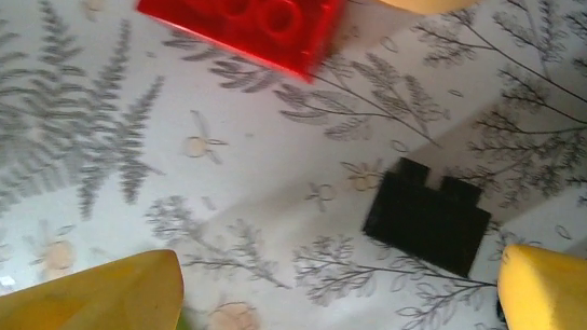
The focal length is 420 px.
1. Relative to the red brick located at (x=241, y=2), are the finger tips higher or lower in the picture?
lower
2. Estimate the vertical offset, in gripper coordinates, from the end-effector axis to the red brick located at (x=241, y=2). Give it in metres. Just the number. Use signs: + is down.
-0.04
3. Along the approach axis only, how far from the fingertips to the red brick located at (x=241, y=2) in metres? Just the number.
0.07
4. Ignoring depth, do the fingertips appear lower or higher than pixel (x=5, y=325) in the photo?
higher
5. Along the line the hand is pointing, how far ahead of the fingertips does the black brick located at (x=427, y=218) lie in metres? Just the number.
0.02
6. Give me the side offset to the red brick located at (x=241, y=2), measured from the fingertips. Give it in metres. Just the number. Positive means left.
+0.03
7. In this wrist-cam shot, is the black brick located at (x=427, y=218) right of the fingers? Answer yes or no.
yes
